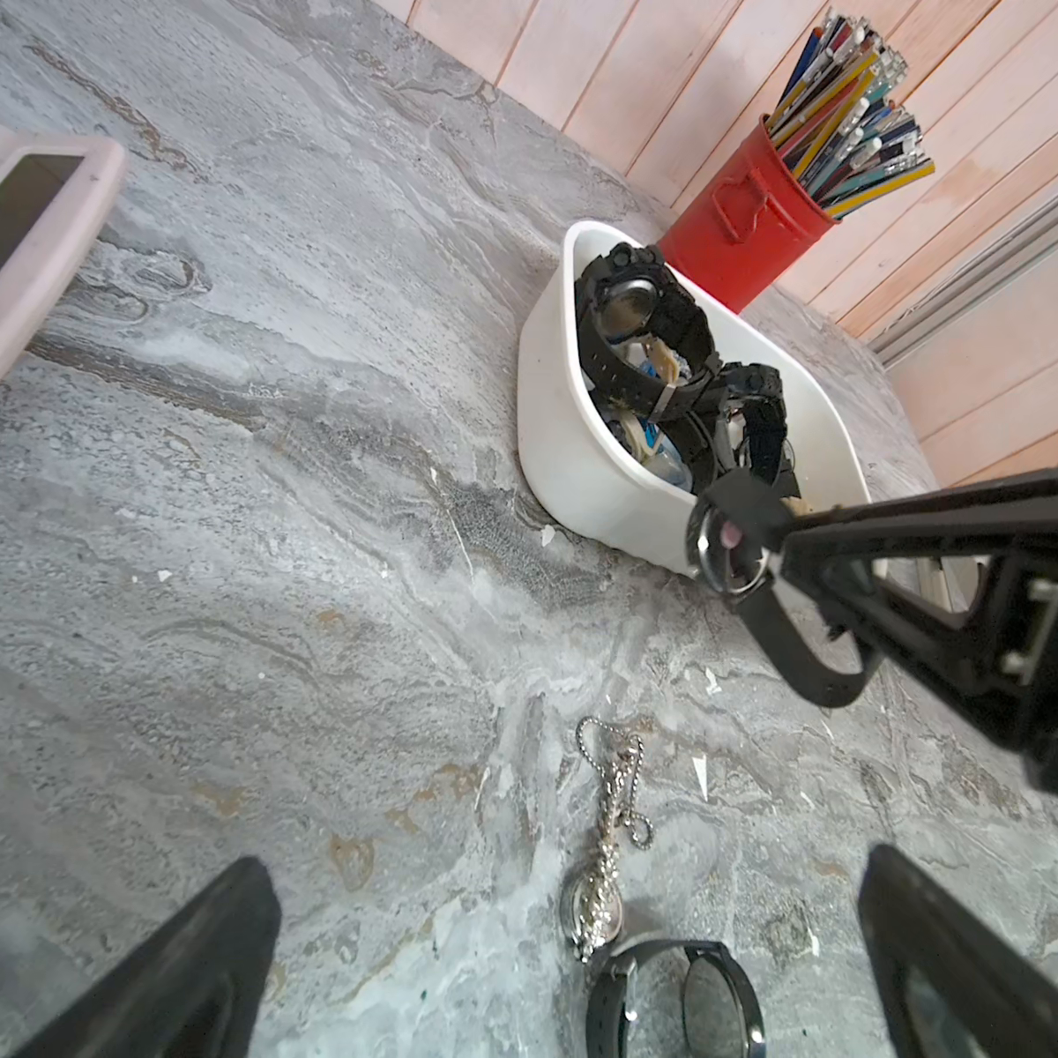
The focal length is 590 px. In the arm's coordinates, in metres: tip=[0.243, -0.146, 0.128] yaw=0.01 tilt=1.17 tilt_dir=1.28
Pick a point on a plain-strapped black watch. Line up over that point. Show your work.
Plain-strapped black watch: pixel (719, 1001)
Where the gripper would land: (339, 921)
Gap right in the picture ≈ 0.136 m
Gap up in the picture ≈ -0.019 m
Picture right, in the arm's axes = (cos(yaw), sin(yaw)) = (cos(0.01), sin(0.01)) = (1.000, 0.010)
Picture up, in the arm's axes = (-sin(yaw), cos(yaw)) = (-0.010, 1.000)
Move = gap right × picture right + gap up × picture up = 0.136 × (1.000, 0.010) + (-0.019) × (-0.010, 1.000) = (0.136, -0.018) m
Target = tip + move = (0.243, -0.146) + (0.136, -0.018) = (0.379, -0.164) m
Distance to move = √(0.136² + (-0.018)²) = 0.137 m
Lined up before the move (within 0.02 m)? 0.137 ≥ 0.02, so no
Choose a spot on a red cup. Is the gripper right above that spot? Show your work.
Red cup: pixel (749, 222)
Where the gripper would land: (339, 921)
Gap right in the picture ≈ 0.181 m
Gap up in the picture ≈ 0.408 m
Picture right, in the arm's axes = (cos(yaw), sin(yaw)) = (cos(0.01), sin(0.01)) = (1.000, 0.010)
Picture up, in the arm's axes = (-sin(yaw), cos(yaw)) = (-0.010, 1.000)
Move = gap right × picture right + gap up × picture up = 0.181 × (1.000, 0.010) + 0.408 × (-0.010, 1.000) = (0.177, 0.410) m
Target = tip + move = (0.243, -0.146) + (0.177, 0.410) = (0.420, 0.264) m
Distance to move = √(0.177² + 0.410²) = 0.447 m
Lined up (within 0.02 m)? 0.447 ≥ 0.02, so no
